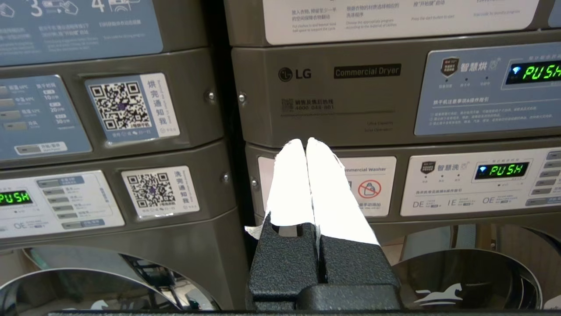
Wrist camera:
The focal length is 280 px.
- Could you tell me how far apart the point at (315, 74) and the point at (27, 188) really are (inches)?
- Best guess: 17.1 in.
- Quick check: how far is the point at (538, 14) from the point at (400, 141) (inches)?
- That's roughly 7.5 in.
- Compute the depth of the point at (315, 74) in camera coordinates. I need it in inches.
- 13.6 in.
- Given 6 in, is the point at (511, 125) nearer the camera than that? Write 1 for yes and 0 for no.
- 0
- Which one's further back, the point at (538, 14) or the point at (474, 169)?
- I think the point at (474, 169).
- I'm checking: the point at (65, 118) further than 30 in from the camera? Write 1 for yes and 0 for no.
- 0
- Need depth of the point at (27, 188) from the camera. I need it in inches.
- About 16.2 in.
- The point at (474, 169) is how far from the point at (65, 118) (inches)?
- My estimate is 21.9 in.
